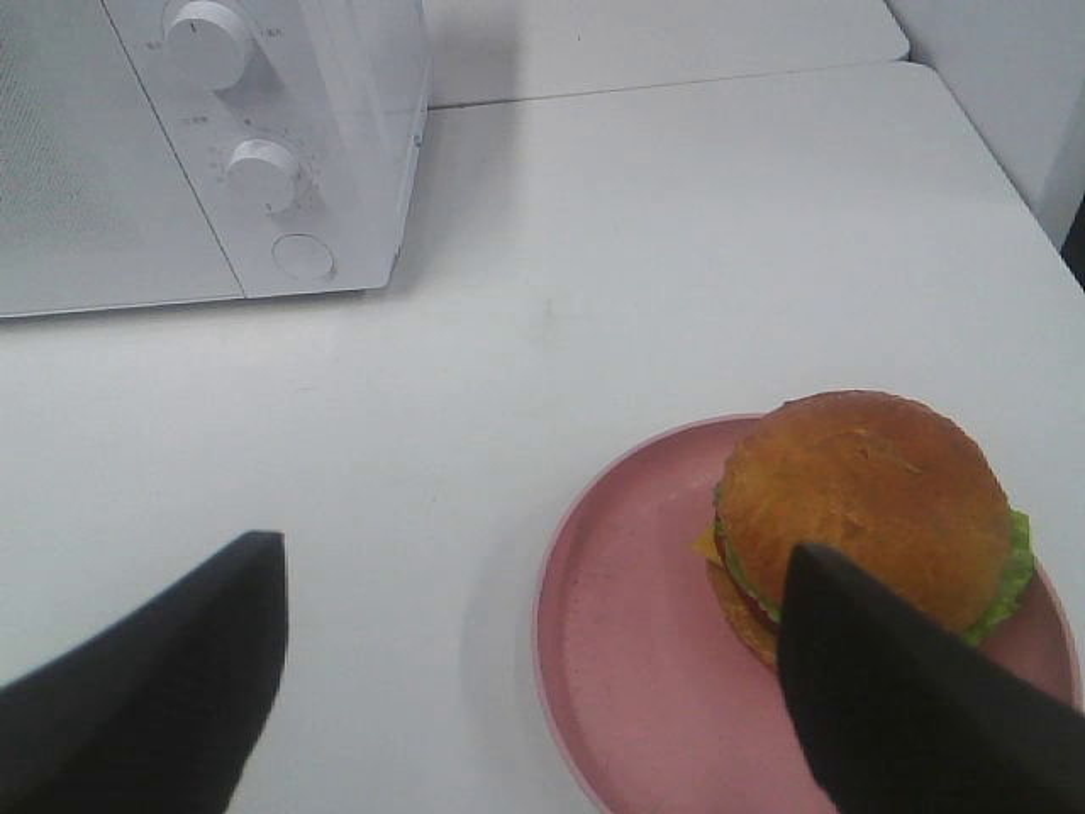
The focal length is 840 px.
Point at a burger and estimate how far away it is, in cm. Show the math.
Position in the image: (856, 502)
Edges: (698, 541), (1010, 507)
Span in pixels = √((1010 − 698)² + (541 − 507)²) = 314 px
Real span ≈ 11.6 cm
Depth = focal length × real span / span in pixels = 840 × 11.6 / 314 = 31.0 cm
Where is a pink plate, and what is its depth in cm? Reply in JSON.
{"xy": [617, 660], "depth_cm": 35.6}
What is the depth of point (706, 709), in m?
0.338
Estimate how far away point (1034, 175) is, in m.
0.548
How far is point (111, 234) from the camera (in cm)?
50.6
